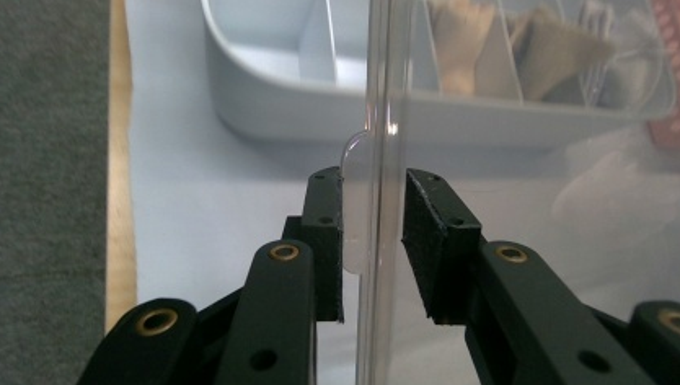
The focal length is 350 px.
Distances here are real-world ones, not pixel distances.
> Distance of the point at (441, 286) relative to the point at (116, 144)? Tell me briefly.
Somewhere around 19 centimetres.
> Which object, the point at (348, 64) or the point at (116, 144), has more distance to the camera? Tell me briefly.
The point at (348, 64), by depth.
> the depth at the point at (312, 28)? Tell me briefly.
That's 21 centimetres.
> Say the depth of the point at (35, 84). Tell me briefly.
Close to 77 centimetres.
